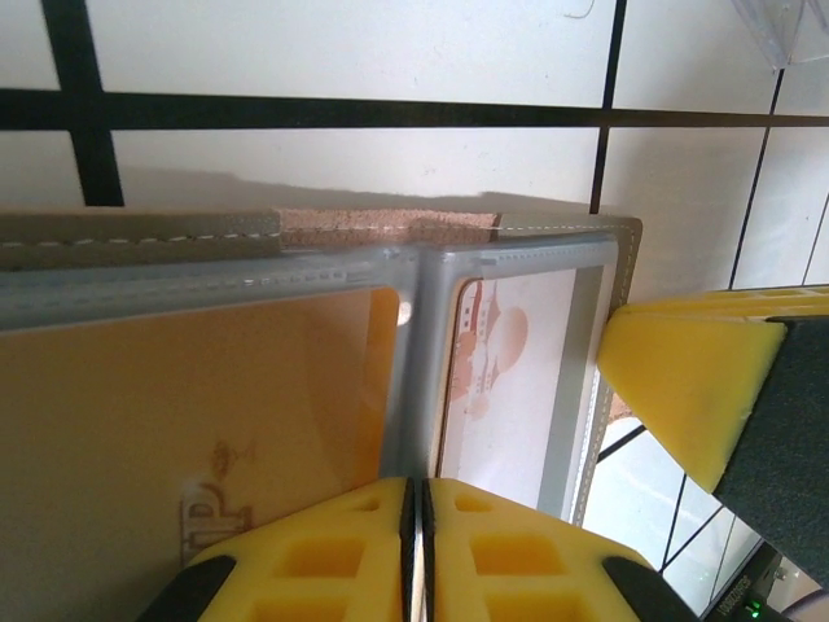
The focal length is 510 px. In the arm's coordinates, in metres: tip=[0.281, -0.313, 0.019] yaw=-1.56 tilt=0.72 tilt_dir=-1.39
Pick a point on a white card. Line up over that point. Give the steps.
White card: pixel (518, 376)
Spot straight below the gripper: (387, 475)
Gap right in the image ≈ 0.029 m
Gap up in the image ≈ 0.016 m
Image right, in the arm's axes = (cos(yaw), sin(yaw)) = (cos(-1.56), sin(-1.56)) = (0.011, -1.000)
Image up, in the arm's axes = (-sin(yaw), cos(yaw)) = (1.000, 0.011)
Move = gap right × image right + gap up × image up = 0.029 × (0.011, -1.000) + 0.016 × (1.000, 0.011) = (0.016, -0.029) m
Target = tip + move = (0.281, -0.313) + (0.016, -0.029) = (0.297, -0.342) m
Distance to move = √(0.016² + (-0.029)²) = 0.033 m
Lined up to begin with (within 0.02 m)? 0.033 ≥ 0.02, so no
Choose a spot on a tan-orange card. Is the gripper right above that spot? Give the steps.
Tan-orange card: pixel (169, 402)
Spot straight below the gripper: (387, 475)
Gap right in the image ≈ -0.038 m
Gap up in the image ≈ 0.035 m
Image right, in the arm's axes = (cos(yaw), sin(yaw)) = (cos(-1.56), sin(-1.56)) = (0.011, -1.000)
Image up, in the arm's axes = (-sin(yaw), cos(yaw)) = (1.000, 0.011)
Move = gap right × image right + gap up × image up = -0.038 × (0.011, -1.000) + 0.035 × (1.000, 0.011) = (0.035, 0.038) m
Target = tip + move = (0.281, -0.313) + (0.035, 0.038) = (0.316, -0.275) m
Distance to move = √(0.035² + 0.038²) = 0.052 m
Lined up (within 0.02 m)? 0.052 ≥ 0.02, so no
